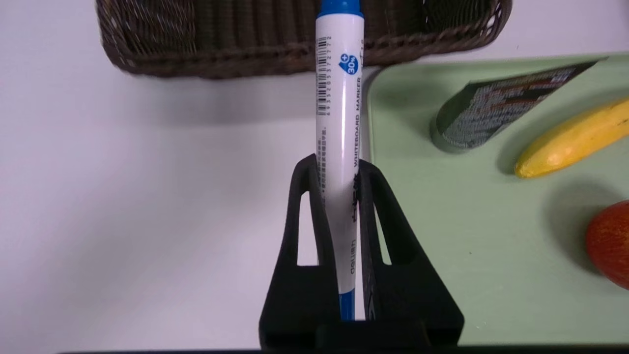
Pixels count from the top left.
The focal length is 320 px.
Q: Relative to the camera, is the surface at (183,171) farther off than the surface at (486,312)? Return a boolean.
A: true
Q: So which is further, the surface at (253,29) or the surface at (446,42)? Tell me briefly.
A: The surface at (253,29), by depth.
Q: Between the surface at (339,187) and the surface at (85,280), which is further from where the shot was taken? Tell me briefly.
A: Probably the surface at (85,280).
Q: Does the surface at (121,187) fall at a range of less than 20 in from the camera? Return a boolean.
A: true
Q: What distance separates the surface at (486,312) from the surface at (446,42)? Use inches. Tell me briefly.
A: About 9.2 in, straight-line.
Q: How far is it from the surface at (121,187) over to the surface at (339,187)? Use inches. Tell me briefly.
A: Just about 12.0 in.
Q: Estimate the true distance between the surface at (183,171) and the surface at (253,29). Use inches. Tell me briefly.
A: roughly 6.6 in
